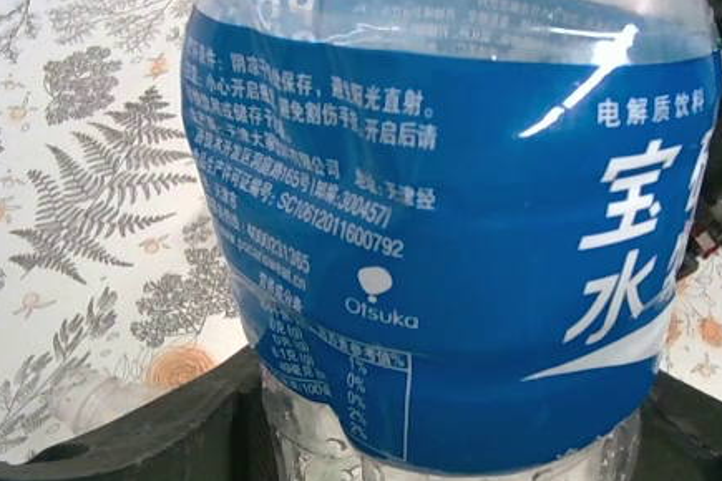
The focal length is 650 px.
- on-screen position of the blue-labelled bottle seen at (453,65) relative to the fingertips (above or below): above
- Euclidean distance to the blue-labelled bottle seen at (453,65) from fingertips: 0.100 metres
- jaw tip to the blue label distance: 0.092 metres
